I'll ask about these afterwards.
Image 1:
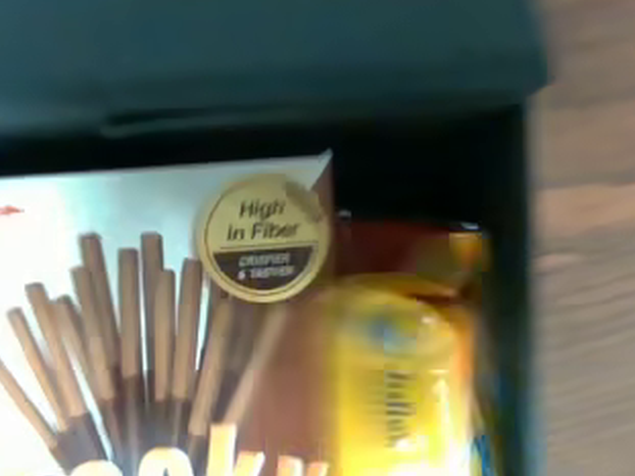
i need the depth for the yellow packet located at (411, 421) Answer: 13 cm
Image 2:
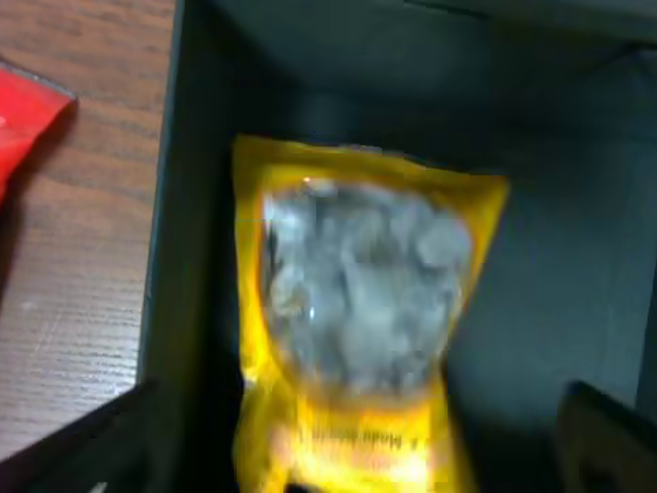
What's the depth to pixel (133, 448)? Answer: 8 cm
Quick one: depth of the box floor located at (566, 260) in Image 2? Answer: 19 cm
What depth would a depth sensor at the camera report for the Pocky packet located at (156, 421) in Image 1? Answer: 13 cm
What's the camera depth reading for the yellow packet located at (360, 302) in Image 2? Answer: 15 cm
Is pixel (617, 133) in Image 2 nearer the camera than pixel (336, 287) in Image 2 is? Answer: no
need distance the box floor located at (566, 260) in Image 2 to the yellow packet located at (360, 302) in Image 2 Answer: 10 cm
